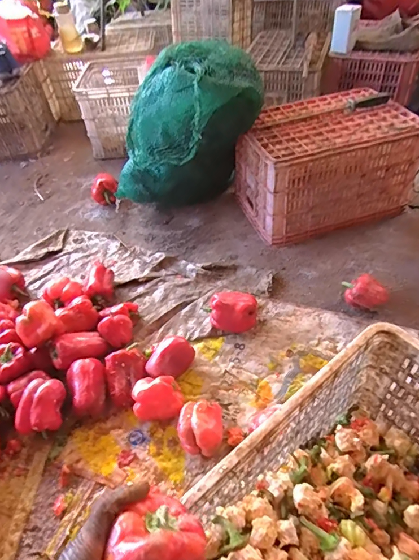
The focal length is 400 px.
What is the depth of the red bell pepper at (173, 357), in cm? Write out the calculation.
Opposite edges: (149, 358), (194, 358)
Physical size ≈ 10.8 cm
Size in pixels = 194 - 149 = 45 px
Distance = focal length × physical size / size in pixels = 400 × 10.8 / 45 = 96.0 cm
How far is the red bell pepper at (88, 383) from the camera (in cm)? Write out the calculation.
Opposite edges: (86, 358), (86, 416)
Physical size ≈ 13.2 cm
Size in pixels = 416 - 358 = 58 px
Distance = focal length × physical size / size in pixels = 400 × 13.2 / 58 = 91.0 cm
